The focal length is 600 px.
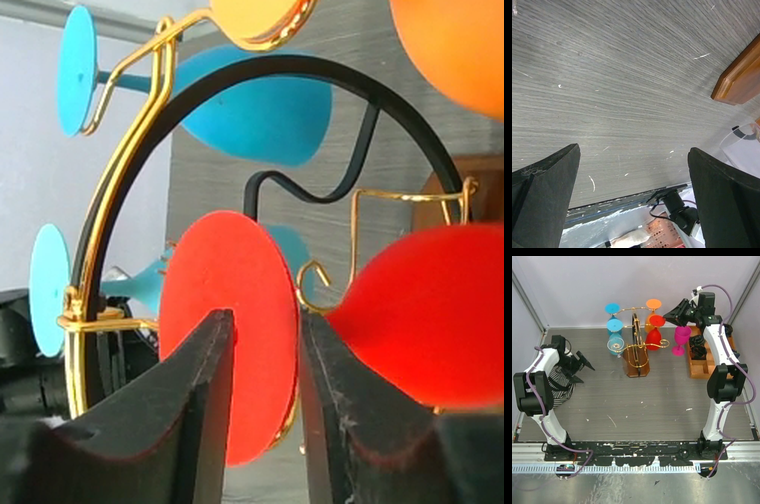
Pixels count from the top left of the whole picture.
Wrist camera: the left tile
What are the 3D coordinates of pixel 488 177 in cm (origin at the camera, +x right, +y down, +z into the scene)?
(16.1, -5.0, 39.7)

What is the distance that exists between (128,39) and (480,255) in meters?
0.756

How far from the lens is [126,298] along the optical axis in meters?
0.369

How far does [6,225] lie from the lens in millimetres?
827

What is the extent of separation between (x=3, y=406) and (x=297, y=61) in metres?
0.420

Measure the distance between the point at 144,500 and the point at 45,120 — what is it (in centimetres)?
84.6

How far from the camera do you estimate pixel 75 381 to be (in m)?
0.253

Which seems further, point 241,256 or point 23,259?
point 23,259

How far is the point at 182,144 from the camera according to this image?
2.743 ft

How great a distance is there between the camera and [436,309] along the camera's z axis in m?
0.206

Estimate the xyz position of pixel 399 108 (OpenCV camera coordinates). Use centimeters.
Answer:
(8.4, -8.3, 33.8)

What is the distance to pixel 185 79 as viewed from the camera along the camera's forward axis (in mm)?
282

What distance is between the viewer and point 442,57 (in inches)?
8.23

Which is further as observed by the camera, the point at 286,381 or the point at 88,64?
the point at 88,64

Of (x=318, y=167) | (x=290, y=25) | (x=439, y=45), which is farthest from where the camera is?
(x=318, y=167)

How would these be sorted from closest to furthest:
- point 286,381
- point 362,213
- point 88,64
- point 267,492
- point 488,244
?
point 286,381 < point 488,244 < point 88,64 < point 362,213 < point 267,492

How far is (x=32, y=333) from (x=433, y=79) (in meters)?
0.445

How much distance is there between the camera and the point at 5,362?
0.546 m

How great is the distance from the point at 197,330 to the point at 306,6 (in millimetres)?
94

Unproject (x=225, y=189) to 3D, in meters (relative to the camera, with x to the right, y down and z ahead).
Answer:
(-0.031, -0.076, 0.727)

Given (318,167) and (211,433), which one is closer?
(211,433)

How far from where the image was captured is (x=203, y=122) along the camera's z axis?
1.236ft

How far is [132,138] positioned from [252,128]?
0.448 feet
